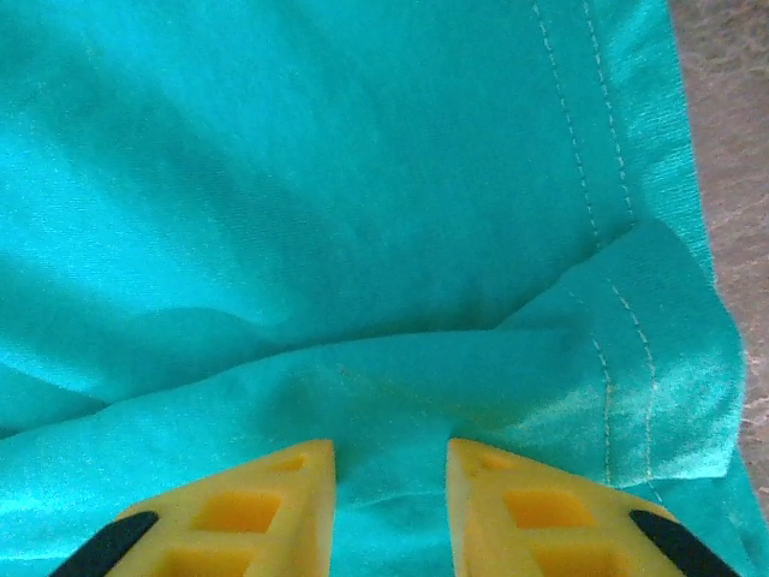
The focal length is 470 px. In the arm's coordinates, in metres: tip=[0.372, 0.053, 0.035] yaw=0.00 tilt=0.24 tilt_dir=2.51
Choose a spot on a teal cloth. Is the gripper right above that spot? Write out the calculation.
Teal cloth: at (393, 227)
Going straight down, the gripper lands at: (393, 453)
Error right in the image ≈ -0.002 m
Error up in the image ≈ 0.044 m
Image right, in the arm's axes = (cos(yaw), sin(yaw)) = (cos(0.00), sin(0.00)) = (1.000, 0.000)
Image up, in the arm's axes = (-sin(yaw), cos(yaw)) = (0.000, 1.000)
Move = error right · image right + error up · image up = -0.002 · (1.000, 0.000) + 0.044 · (0.000, 1.000) = (-0.002, 0.044) m
New position = tip + move = (0.372, 0.053) + (-0.002, 0.044) = (0.370, 0.097) m
Distance to move = √((-0.002)² + 0.044²) = 0.044 m
Lined up (within 0.02 m)? 0.044 ≥ 0.02, so no
